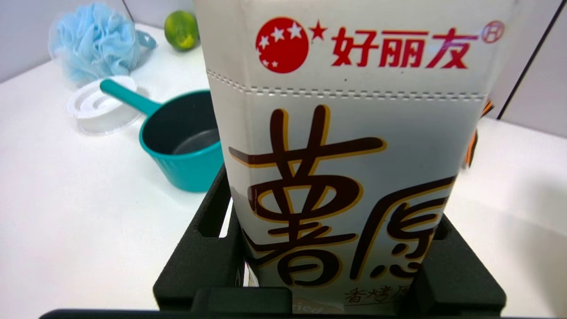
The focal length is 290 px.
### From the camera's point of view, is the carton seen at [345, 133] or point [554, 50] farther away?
Point [554, 50].

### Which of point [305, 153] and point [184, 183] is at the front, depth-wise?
Point [305, 153].

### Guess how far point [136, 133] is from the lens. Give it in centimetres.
About 41.0 cm.

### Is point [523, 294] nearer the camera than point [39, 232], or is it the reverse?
Point [523, 294].

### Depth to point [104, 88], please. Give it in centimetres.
About 34.7 cm.

